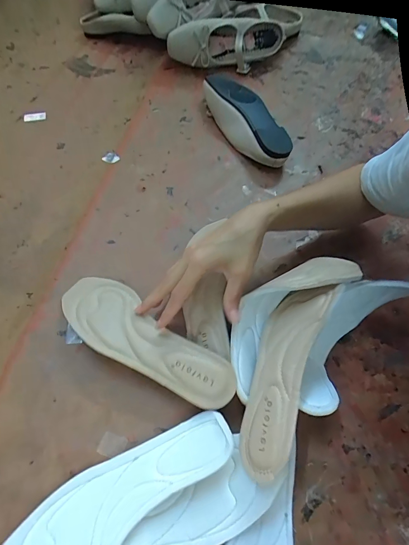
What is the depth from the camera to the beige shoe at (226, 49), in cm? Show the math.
Edges: (166, 45), (282, 45)
True size parallel to the image plane ≈ 23.5 cm
Size in the image = 282 − 166 = 116 px
Focal length ≈ 330 px
Distance = focal length × true size ÷ size in the image = 330 × 23.5 ÷ 116 = 66.9 cm
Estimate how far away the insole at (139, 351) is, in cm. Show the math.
Edges: (70, 287), (226, 404)
True size parallel to the image plane ≈ 22.2 cm
Size in the image = √((226 − 70)² + (404 − 287)²) = 195 px
Distance = focal length × true size ÷ size in the image = 330 × 22.2 ÷ 195 = 37.6 cm
